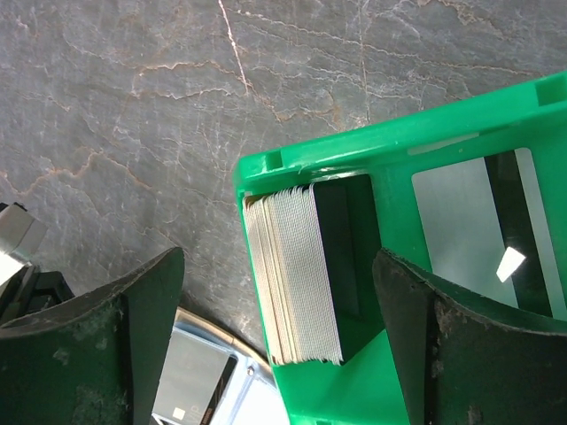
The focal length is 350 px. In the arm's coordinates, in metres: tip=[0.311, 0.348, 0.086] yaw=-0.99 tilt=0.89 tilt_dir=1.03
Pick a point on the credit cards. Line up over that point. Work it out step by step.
Credit cards: at (297, 275)
Where the gripper would land: (294, 247)
Gap right in the image ≈ 0.001 m
Gap up in the image ≈ -0.014 m
Image right, in the arm's axes = (cos(yaw), sin(yaw)) = (cos(-0.99), sin(-0.99)) = (0.549, -0.836)
Image up, in the arm's axes = (-sin(yaw), cos(yaw)) = (0.836, 0.549)
Move = gap right · image right + gap up · image up = 0.001 · (0.549, -0.836) + (-0.014) · (0.836, 0.549) = (-0.011, -0.009) m
Goal = tip + move = (0.311, 0.348) + (-0.011, -0.009) = (0.300, 0.339) m
Length of the move = √((-0.011)² + (-0.009)²) = 0.014 m
Lined up before the move (within 0.02 m)? 0.014 < 0.02, so yes
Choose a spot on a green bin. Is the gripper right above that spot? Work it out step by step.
Green bin: at (372, 150)
Where the gripper would land: (294, 247)
Gap right in the image ≈ 0.041 m
Gap up in the image ≈ 0.042 m
Image right, in the arm's axes = (cos(yaw), sin(yaw)) = (cos(-0.99), sin(-0.99)) = (0.549, -0.836)
Image up, in the arm's axes = (-sin(yaw), cos(yaw)) = (0.836, 0.549)
Move = gap right · image right + gap up · image up = 0.041 · (0.549, -0.836) + 0.042 · (0.836, 0.549) = (0.058, -0.011) m
Goal = tip + move = (0.311, 0.348) + (0.058, -0.011) = (0.369, 0.337) m
Length of the move = √(0.058² + (-0.011)²) = 0.059 m
Lined up (within 0.02 m)? 0.059 ≥ 0.02, so no
